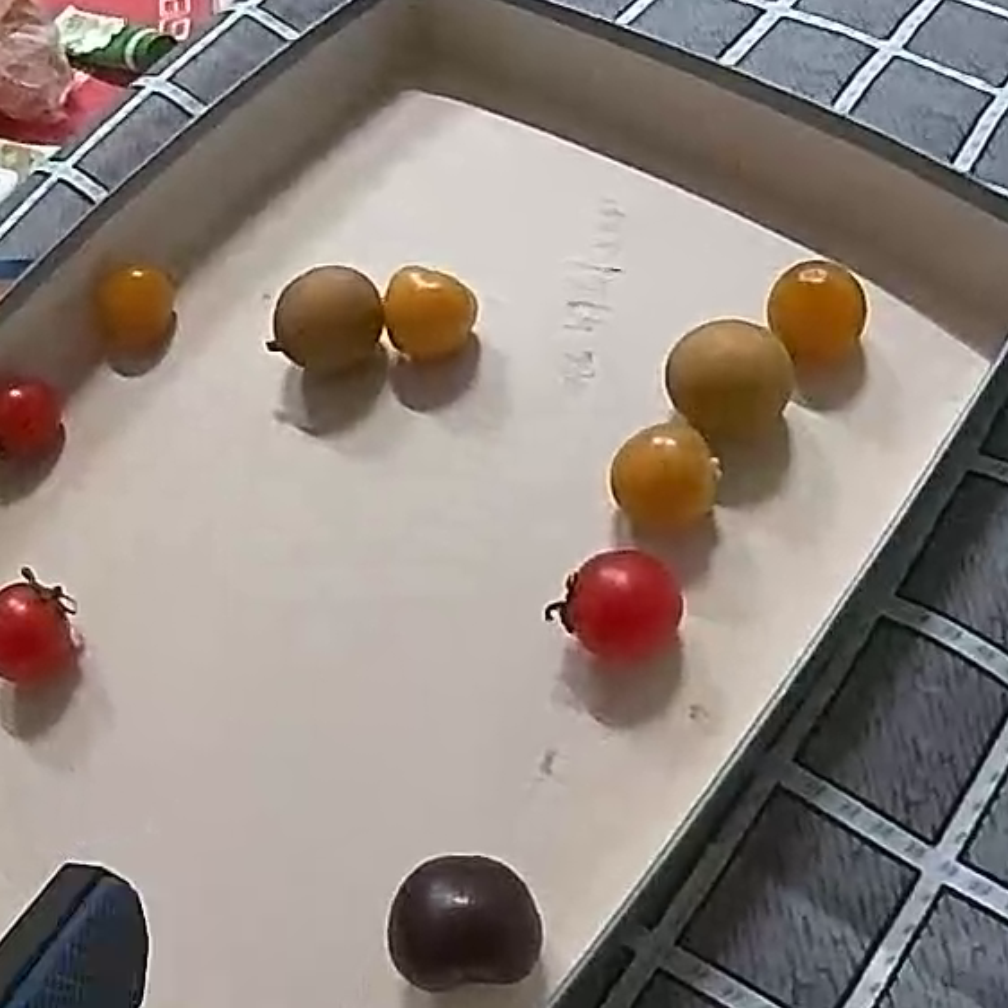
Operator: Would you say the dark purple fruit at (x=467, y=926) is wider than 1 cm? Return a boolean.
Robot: True
